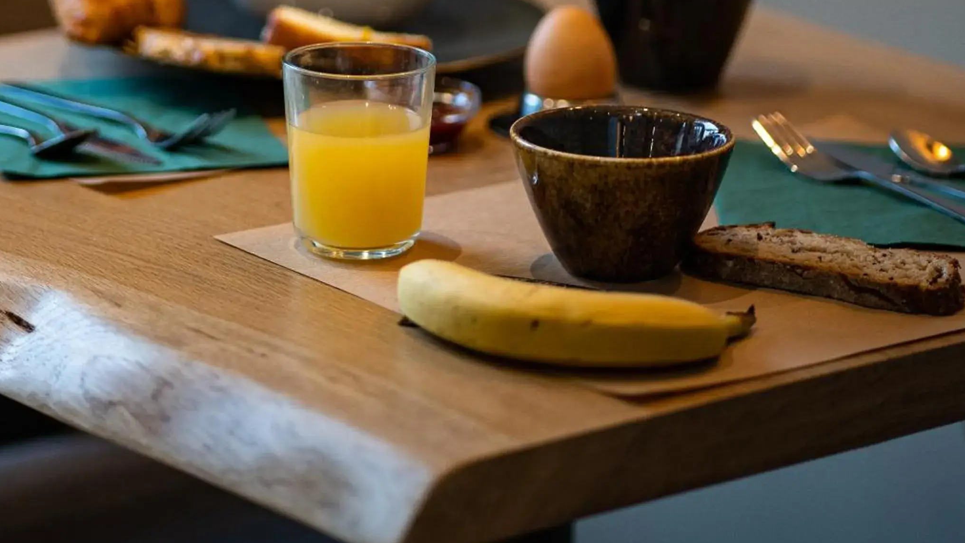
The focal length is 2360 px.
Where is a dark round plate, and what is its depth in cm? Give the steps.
Location: (443, 21)
Edges: (189, 9), (532, 29)
Span in the image = sqrt((532 - 189)**2 + (29 - 9)**2) = 344 px
Actual span ~ 23.2 cm
Distance from the camera = focal length * actual span / span in the image = 2360 * 23.2 / 344 = 159.2 cm
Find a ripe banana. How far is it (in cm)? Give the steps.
Location: (561, 319)
Edges: (401, 299), (744, 333)
Span in the image = sqrt((744 - 401)**2 + (333 - 299)**2) = 345 px
Actual span ~ 15.7 cm
Distance from the camera = focal length * actual span / span in the image = 2360 * 15.7 / 345 = 107.4 cm
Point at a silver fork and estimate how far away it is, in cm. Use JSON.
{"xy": [838, 172], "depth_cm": 132.4}
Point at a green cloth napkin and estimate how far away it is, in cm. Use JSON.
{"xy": [854, 202], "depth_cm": 128.3}
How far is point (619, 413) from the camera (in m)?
1.045
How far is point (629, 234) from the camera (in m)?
1.151
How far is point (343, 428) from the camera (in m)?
1.033
